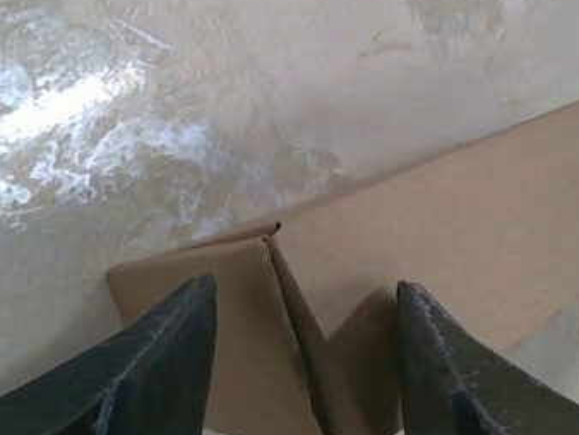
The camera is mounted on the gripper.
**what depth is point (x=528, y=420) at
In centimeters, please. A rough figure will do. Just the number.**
8

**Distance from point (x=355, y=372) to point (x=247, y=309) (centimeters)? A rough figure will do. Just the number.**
3

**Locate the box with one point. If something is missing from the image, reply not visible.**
(x=501, y=214)

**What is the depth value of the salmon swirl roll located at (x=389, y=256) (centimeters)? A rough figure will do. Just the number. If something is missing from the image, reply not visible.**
not visible

